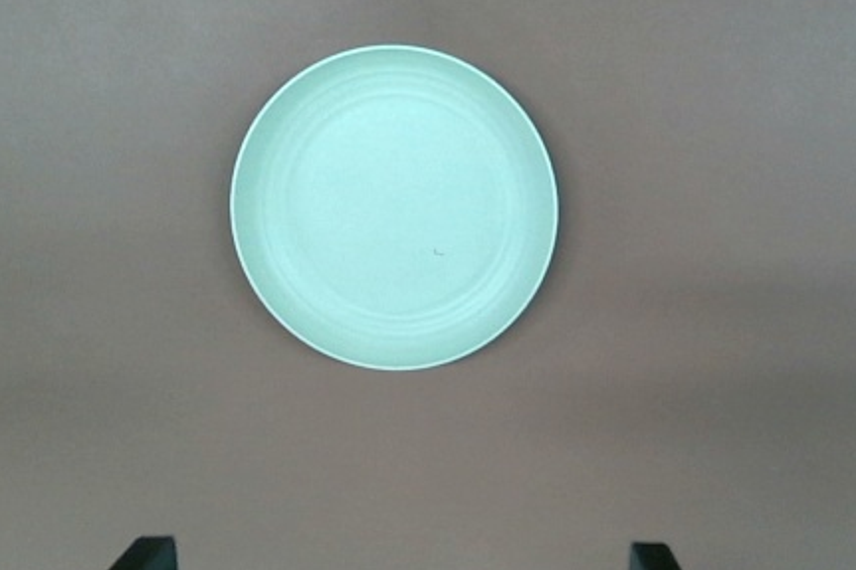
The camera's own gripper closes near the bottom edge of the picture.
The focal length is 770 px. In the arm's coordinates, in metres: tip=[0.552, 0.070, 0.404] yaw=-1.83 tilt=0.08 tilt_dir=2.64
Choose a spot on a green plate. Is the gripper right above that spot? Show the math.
Green plate: at (397, 206)
Where the gripper would land: (450, 258)
Error right in the image ~ -0.037 m
Error up in the image ~ 0.038 m
Image right, in the arm's axes = (cos(yaw), sin(yaw)) = (cos(-1.83), sin(-1.83)) = (-0.256, -0.967)
Image up, in the arm's axes = (-sin(yaw), cos(yaw)) = (0.967, -0.256)
Move = error right * image right + error up * image up = -0.037 * (-0.256, -0.967) + 0.038 * (0.967, -0.256) = (0.046, 0.026) m
New position = tip + move = (0.552, 0.070) + (0.046, 0.026) = (0.598, 0.096) m
Distance to move = sqrt(0.046**2 + 0.026**2) = 0.053 m
Lined up (within 0.02 m)? 0.053 >= 0.02, so no
